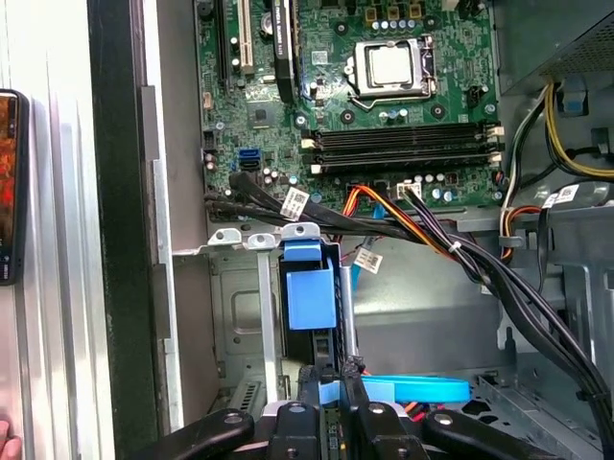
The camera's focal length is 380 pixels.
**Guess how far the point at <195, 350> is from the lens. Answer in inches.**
I'd estimate 10.3 inches.

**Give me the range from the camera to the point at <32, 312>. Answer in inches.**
Maybe 13.1 inches.

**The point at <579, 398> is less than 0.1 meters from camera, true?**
Nope.

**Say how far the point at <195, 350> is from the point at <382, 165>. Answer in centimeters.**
About 19.2 centimeters apart.

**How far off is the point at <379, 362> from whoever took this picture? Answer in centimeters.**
33.2 centimeters, roughly.

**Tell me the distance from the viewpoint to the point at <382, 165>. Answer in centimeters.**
Depth: 29.2 centimeters.

